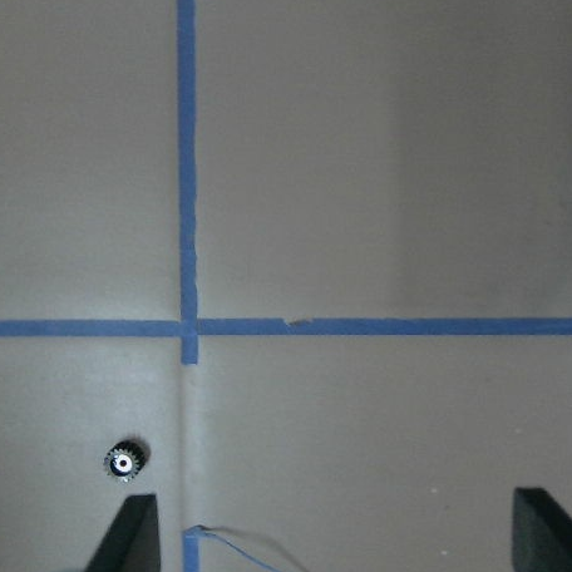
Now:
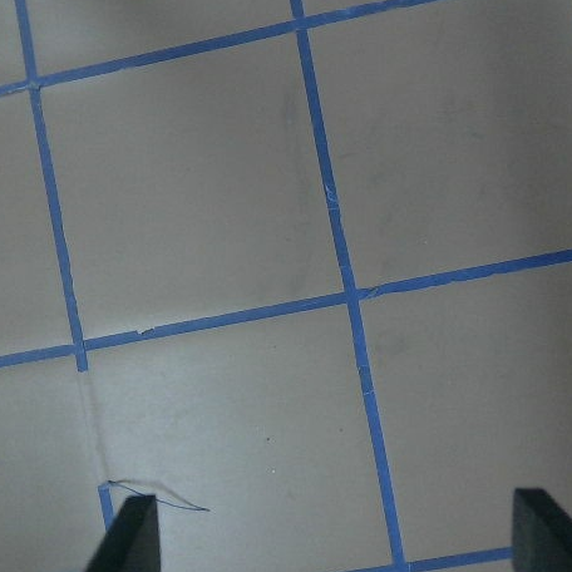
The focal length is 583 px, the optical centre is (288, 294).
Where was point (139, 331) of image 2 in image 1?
[287, 321]
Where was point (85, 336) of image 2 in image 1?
[202, 314]
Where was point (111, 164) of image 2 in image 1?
[288, 48]
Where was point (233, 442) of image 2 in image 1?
[396, 503]
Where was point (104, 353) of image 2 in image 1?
[227, 342]
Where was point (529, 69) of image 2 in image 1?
out of view
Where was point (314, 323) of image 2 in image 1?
[555, 355]
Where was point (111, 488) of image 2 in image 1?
[202, 538]
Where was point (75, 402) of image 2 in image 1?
[169, 406]
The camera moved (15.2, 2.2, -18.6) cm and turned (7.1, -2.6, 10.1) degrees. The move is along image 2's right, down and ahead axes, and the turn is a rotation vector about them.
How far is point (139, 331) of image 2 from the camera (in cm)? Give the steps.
Same point in image 1: (287, 321)
Lens distortion: small
Corrected for the turn = (287, 321) rotated by (-7.1, 2.6, -10.1) degrees = (325, 391)
Shift in x = 325 - 139 = 186 px
Pixels from centre = 325 - 288 = 37 px
Depth = (focal length × move right - pixels from centre × move ahead) / shift = (583 × 15.2 - 37 × (-18.6)) / 186 = (8861.6 - (-688.2)) / 186 = 9549.8 / 186 = 51.3 cm
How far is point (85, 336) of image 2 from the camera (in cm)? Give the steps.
Same point in image 1: (202, 314)
Lens distortion: small
Corrected for the turn = (202, 314) rotated by (-7.1, 2.6, -10.1) degrees = (239, 399)
Shift in x = 239 - 85 = 154 px
Pixels from centre = 239 - 288 = -49 px
Depth = (focal length × move right - pixels from centre × move ahead) / shift = (583 × 15.2 - (-49) × (-18.6)) / 154 = (8861.6 - 911.4) / 154 = 7950.2 / 154 = 51.6 cm
